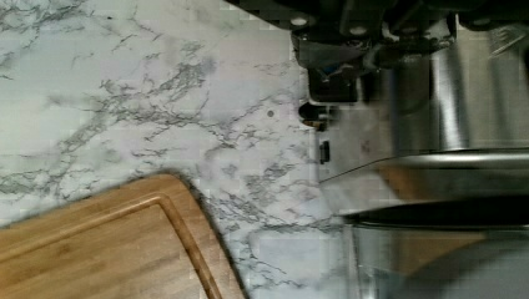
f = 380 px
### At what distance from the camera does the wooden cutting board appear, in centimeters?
30.9 cm or so.

